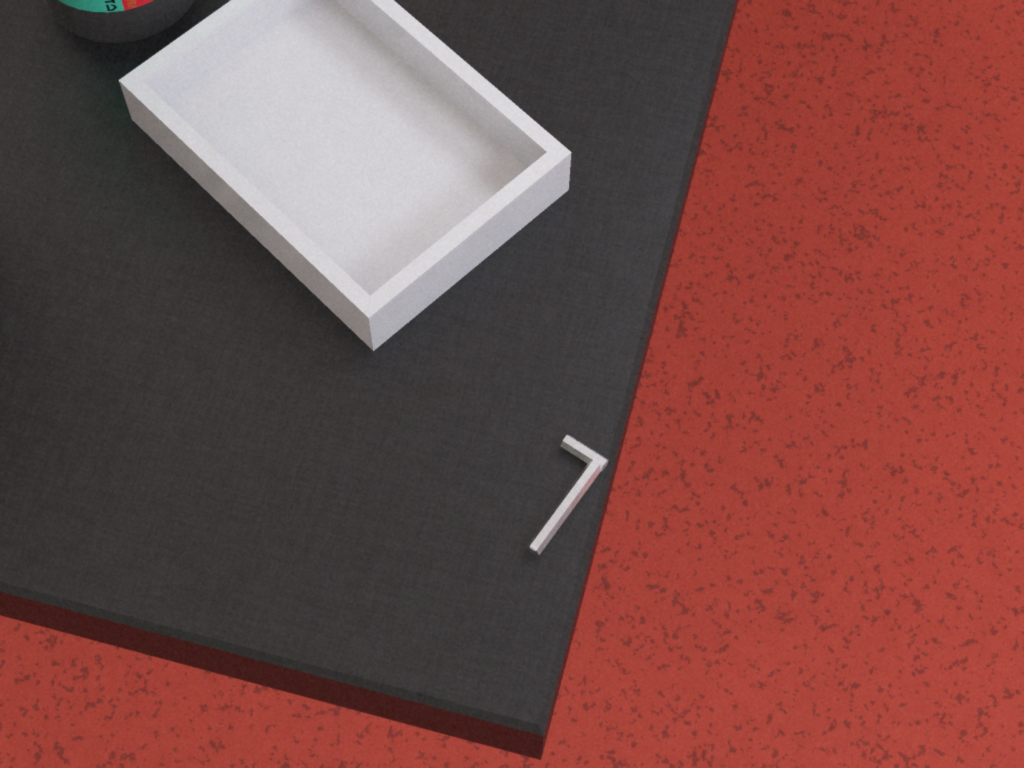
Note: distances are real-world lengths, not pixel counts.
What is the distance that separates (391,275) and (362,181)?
33mm

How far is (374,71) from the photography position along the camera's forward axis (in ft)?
1.685

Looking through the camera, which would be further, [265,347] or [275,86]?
[275,86]

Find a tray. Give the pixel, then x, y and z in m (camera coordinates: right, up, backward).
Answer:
[349, 148], at (-0.049, 0.071, -0.501)

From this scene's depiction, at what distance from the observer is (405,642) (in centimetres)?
43.7

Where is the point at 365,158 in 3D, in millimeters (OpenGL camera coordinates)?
(-44, 67, -499)

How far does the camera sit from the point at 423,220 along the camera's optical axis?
0.490 meters

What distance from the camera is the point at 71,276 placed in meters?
0.484

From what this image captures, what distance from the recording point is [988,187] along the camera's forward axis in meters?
1.323

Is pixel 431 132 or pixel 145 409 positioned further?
pixel 431 132

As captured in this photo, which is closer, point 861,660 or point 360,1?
point 360,1

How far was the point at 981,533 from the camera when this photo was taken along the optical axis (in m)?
1.194

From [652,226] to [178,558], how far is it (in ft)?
0.549

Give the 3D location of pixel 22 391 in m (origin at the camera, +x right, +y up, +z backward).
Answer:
(-0.137, -0.002, -0.468)

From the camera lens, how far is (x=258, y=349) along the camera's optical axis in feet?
1.556

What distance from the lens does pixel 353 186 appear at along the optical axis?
495 millimetres

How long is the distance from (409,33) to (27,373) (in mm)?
150

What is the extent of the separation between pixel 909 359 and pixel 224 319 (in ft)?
2.838
